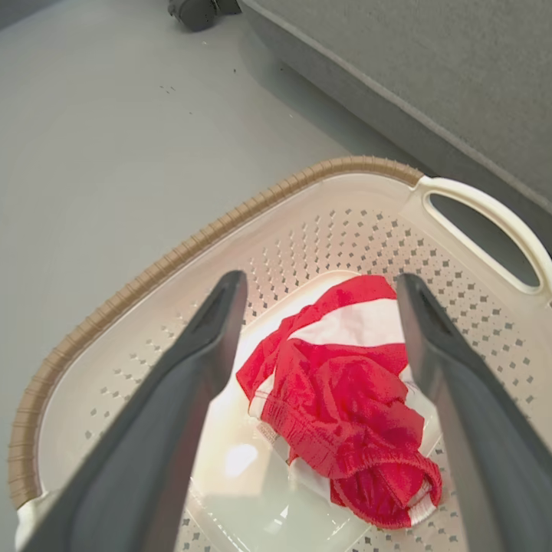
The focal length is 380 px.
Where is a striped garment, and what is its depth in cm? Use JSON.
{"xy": [350, 390], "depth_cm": 27.9}
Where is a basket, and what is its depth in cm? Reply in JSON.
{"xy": [126, 294], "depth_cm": 21.1}
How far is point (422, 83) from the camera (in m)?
0.30
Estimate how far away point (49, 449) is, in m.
0.18
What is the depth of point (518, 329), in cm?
26.0
